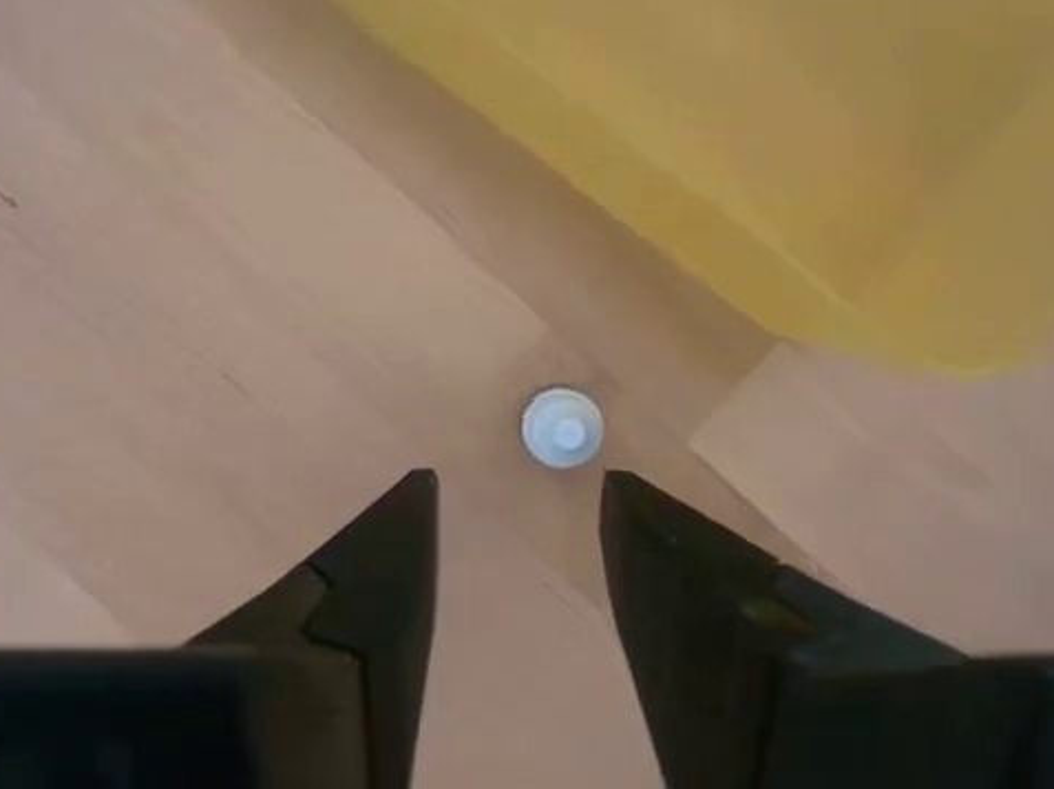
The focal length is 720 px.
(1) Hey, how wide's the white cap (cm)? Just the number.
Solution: 2.1
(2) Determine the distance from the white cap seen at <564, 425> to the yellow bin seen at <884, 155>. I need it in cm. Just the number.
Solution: 10.9
